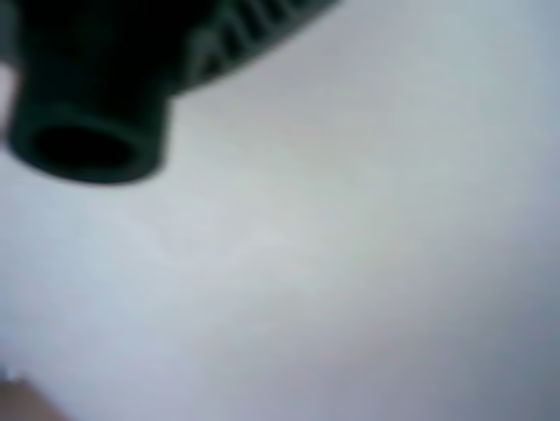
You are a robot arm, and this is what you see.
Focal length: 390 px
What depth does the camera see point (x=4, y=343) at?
Somewhere near 6.8 inches.

